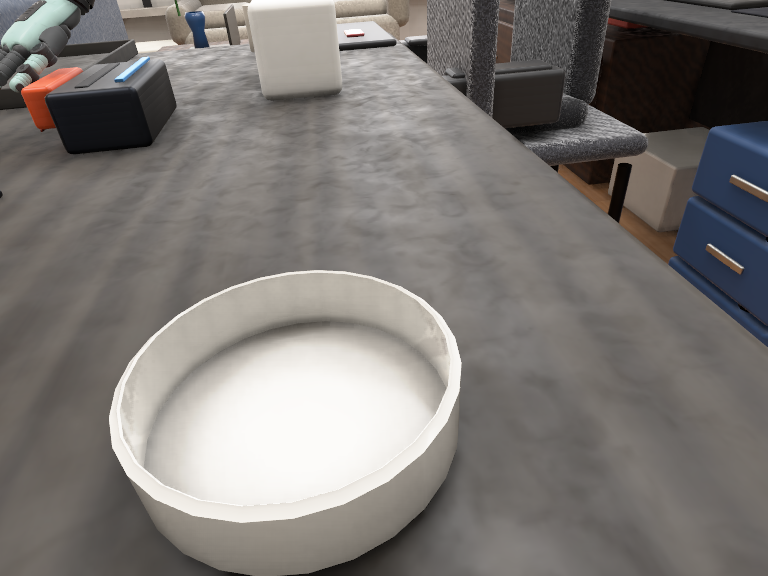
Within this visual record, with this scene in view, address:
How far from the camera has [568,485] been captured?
21.0cm

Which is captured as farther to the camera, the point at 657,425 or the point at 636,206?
the point at 636,206

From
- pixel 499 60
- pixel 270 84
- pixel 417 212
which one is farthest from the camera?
pixel 499 60

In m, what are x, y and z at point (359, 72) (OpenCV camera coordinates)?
(-0.043, -0.378, 0.889)

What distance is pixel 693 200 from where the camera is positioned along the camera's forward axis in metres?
1.298

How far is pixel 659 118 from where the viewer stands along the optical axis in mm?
2100

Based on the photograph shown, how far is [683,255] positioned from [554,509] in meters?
1.378

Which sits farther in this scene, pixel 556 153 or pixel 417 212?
pixel 556 153

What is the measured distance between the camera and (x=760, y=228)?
1.105 meters

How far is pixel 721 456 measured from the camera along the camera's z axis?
0.217 m

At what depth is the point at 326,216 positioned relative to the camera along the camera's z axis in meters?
0.429

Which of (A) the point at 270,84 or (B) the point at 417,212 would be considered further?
(A) the point at 270,84

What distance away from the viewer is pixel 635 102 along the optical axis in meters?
2.044

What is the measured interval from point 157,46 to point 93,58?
3.723m

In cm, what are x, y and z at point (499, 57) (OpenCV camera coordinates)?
(66.6, -132.9, 292.4)

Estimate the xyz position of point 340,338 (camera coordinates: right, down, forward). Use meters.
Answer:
(-0.025, 0.029, 0.290)

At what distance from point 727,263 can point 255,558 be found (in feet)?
4.412

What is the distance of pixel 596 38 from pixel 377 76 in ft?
2.353

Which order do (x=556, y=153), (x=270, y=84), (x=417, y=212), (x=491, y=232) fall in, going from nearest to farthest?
(x=491, y=232)
(x=417, y=212)
(x=270, y=84)
(x=556, y=153)

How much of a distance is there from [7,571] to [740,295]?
4.573ft

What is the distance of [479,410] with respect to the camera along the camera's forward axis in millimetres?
246

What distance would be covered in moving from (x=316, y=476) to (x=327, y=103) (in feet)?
2.040

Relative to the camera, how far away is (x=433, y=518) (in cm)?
20.1
